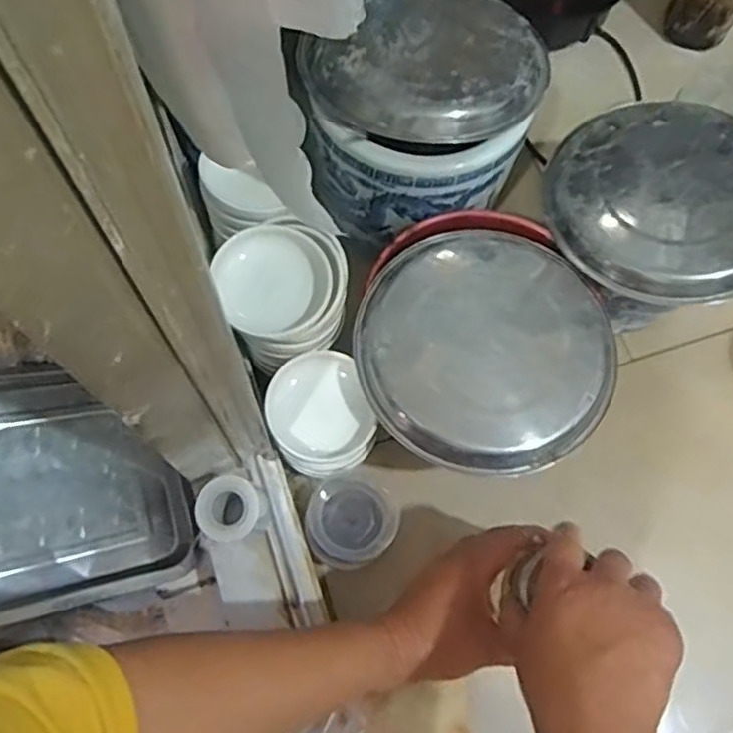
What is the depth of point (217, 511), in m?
0.518
